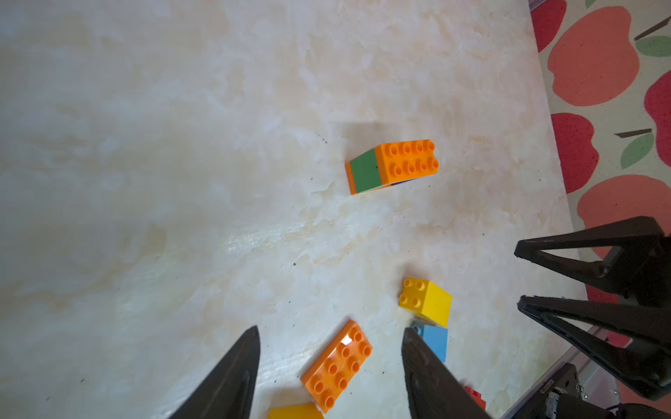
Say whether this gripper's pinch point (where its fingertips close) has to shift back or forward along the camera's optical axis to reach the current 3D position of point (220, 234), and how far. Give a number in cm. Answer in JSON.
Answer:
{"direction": "forward", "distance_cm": 8.5}

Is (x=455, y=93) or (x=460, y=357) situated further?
(x=455, y=93)

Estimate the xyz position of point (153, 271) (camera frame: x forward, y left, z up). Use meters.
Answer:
(0.158, 0.120, -0.042)

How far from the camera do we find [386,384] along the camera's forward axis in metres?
0.23

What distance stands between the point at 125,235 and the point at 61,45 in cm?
12.2

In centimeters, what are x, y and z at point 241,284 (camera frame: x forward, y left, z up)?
(18.3, 7.0, -5.8)

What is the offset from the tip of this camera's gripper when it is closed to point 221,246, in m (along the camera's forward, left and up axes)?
(0.085, 0.084, 0.021)

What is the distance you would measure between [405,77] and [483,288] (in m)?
0.29

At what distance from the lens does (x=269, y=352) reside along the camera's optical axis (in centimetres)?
18.6

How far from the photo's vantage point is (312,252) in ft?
0.70

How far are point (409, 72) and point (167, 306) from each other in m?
0.35

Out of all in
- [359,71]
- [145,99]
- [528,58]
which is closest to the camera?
[145,99]

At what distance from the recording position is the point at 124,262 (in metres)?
0.15

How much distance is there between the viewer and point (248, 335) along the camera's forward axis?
8.7 centimetres

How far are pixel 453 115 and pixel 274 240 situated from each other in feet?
1.04

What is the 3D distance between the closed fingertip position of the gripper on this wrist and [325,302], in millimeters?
124

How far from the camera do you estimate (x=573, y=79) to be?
0.54 meters

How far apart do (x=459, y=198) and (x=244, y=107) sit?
0.29 metres

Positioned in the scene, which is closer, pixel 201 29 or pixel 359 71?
pixel 201 29

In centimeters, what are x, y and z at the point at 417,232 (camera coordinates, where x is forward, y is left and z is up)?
(28.2, -10.4, -3.0)

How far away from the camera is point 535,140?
473 mm

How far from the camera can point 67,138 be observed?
14.7 centimetres

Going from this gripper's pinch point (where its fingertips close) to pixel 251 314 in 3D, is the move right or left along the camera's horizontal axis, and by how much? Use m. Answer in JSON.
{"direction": "left", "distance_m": 0.062}

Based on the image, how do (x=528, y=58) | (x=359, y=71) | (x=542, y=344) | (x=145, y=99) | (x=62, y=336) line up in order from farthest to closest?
(x=528, y=58) → (x=542, y=344) → (x=359, y=71) → (x=145, y=99) → (x=62, y=336)

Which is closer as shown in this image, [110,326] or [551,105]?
[110,326]

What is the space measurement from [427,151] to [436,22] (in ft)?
0.89

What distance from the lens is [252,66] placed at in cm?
21.1
